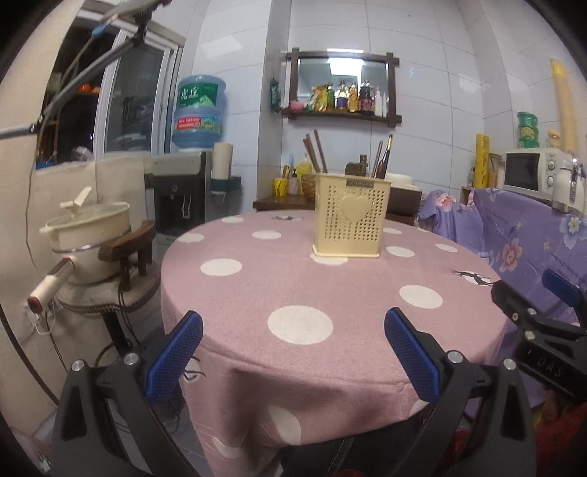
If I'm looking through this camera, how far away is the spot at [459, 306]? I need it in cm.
25.5
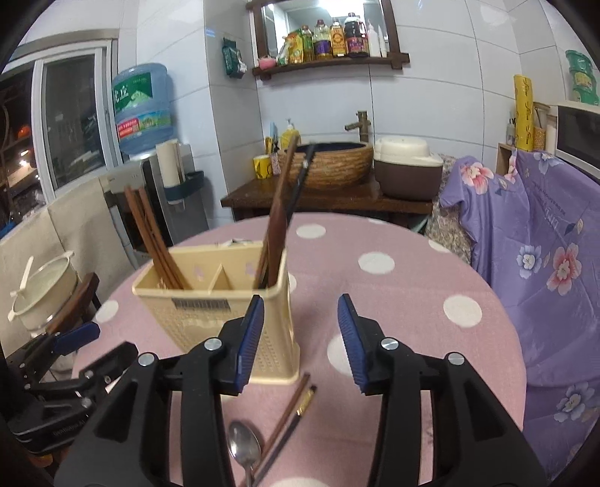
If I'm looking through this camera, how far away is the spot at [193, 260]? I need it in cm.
22.6
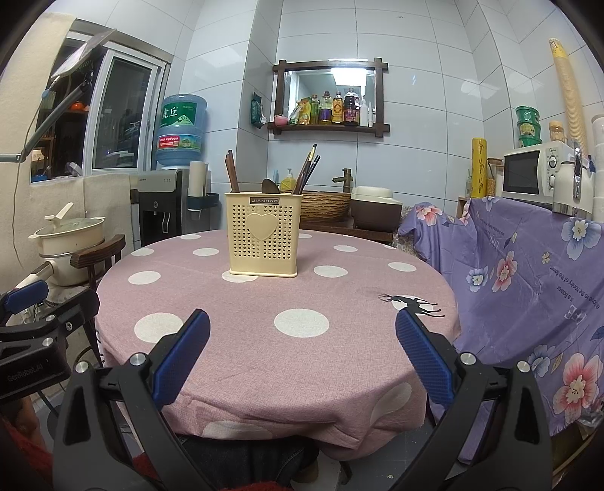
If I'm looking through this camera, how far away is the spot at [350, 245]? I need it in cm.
70.4
